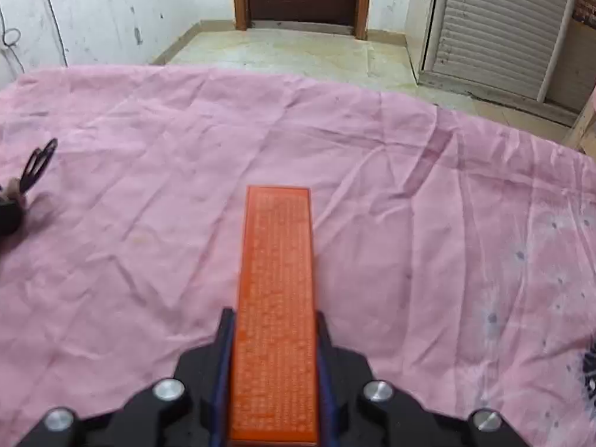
Could you tell me the width of the orange box? Use centimeters.
2.3
